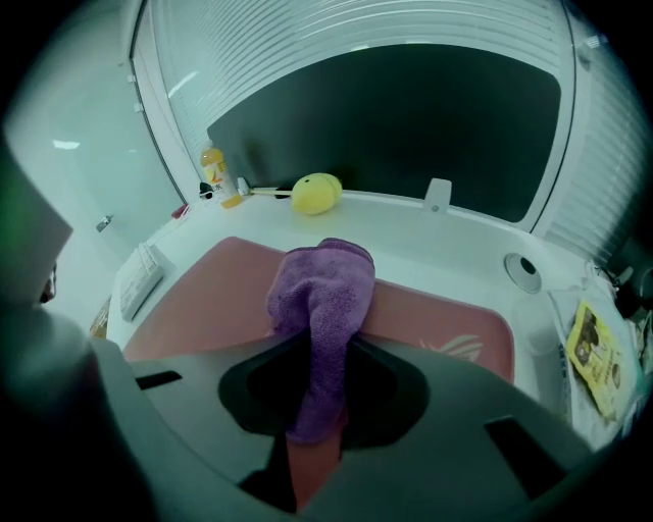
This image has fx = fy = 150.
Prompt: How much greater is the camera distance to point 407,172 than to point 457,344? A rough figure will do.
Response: Roughly 118 mm

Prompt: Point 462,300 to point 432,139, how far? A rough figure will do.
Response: Roughly 212 mm

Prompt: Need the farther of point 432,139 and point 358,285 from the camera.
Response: Point 432,139

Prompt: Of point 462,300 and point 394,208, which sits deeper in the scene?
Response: Point 394,208

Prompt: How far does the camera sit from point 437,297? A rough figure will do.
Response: Roughly 128 mm

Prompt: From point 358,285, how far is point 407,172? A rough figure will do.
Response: Roughly 218 mm

